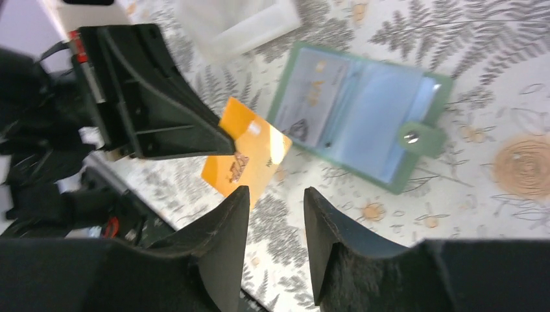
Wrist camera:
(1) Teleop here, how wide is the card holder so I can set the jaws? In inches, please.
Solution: 3.9in
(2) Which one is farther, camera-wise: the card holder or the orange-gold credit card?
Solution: the card holder
